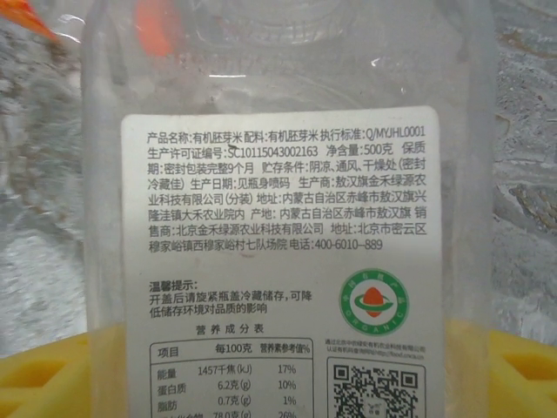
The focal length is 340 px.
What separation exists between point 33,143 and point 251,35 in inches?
5.64

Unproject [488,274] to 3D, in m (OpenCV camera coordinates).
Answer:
(0.100, 0.031, 0.162)

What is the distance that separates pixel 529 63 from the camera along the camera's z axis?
0.592 feet

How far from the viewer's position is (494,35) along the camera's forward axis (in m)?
0.185

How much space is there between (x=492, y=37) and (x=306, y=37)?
0.334 feet

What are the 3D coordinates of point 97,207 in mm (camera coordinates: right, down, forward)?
(-100, -1, 187)

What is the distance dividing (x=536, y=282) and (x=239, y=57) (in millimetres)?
191

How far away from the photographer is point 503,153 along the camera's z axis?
173 millimetres

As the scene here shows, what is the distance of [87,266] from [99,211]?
0.030 meters

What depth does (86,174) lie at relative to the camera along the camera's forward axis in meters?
0.191

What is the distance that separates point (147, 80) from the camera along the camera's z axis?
19.5 cm

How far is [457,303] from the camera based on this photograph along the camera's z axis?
0.160m

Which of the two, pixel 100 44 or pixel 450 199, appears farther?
pixel 100 44

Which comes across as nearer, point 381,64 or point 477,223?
point 477,223

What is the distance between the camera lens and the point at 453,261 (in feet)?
0.532

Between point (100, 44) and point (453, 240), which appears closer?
point (453, 240)

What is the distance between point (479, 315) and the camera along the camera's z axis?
0.519ft
